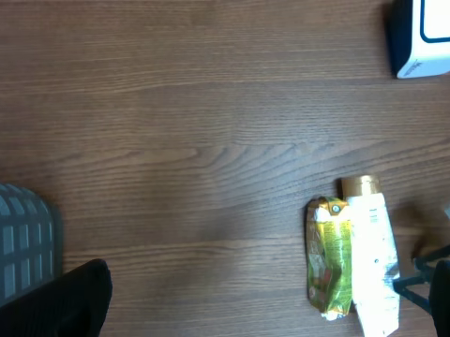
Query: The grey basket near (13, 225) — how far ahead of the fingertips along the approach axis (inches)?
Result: 6.3 in.
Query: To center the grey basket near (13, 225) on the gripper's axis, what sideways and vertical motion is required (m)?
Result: 0.236 m left / 0.099 m down.
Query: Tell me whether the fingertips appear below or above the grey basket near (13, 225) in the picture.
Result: Below.
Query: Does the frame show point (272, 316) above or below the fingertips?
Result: Below.
